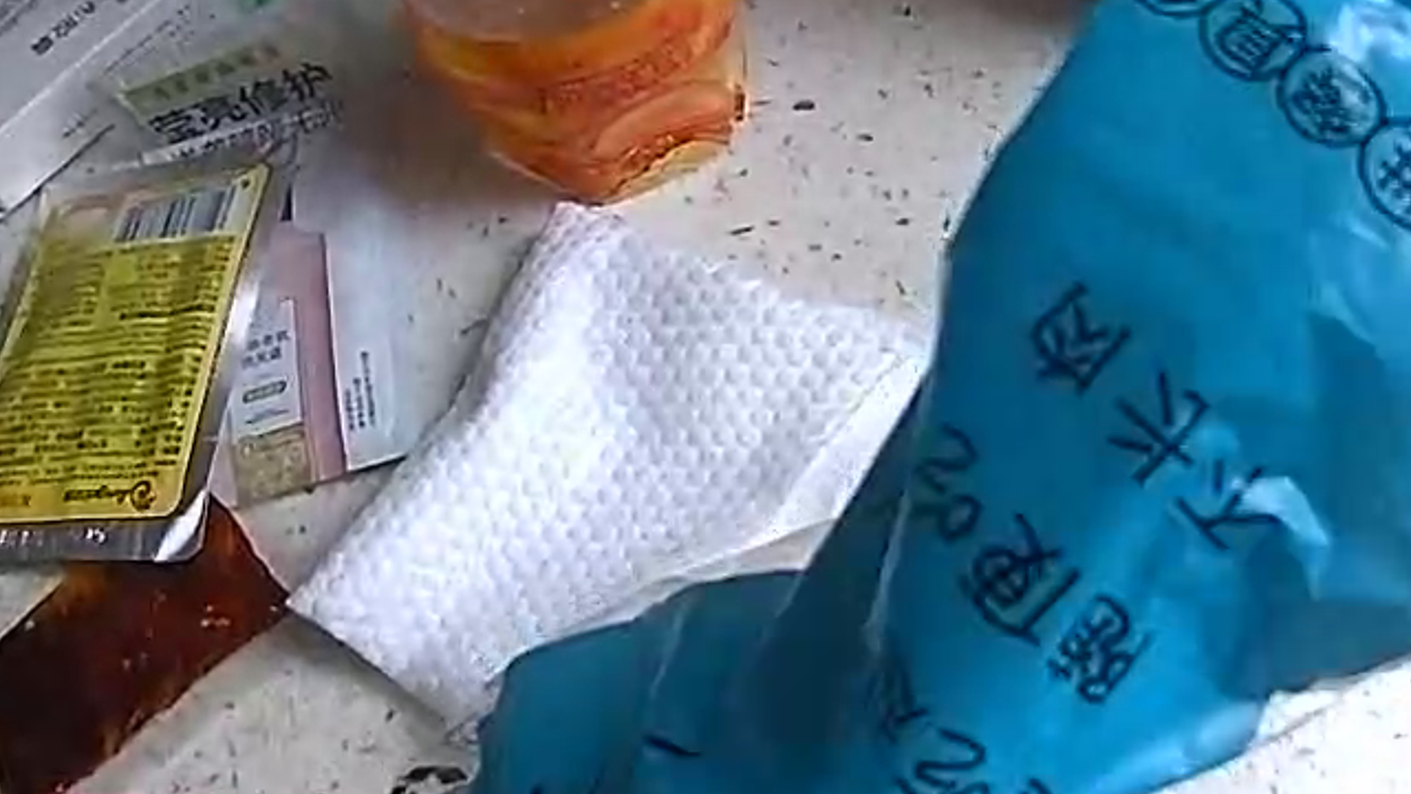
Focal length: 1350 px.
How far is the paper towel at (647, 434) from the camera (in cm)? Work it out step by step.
Actual size ~ 10.1 cm
Edge pixels: (450, 724), (754, 277)
Size in the image = sqrt((754 - 450)**2 + (724 - 277)**2) = 541 px
Distance from the camera = focal length * actual size / size in the image = 1350 * 10.1 / 541 = 25.2 cm
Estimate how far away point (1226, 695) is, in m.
0.063
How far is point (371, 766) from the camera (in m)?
0.242
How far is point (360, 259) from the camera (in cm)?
28.2
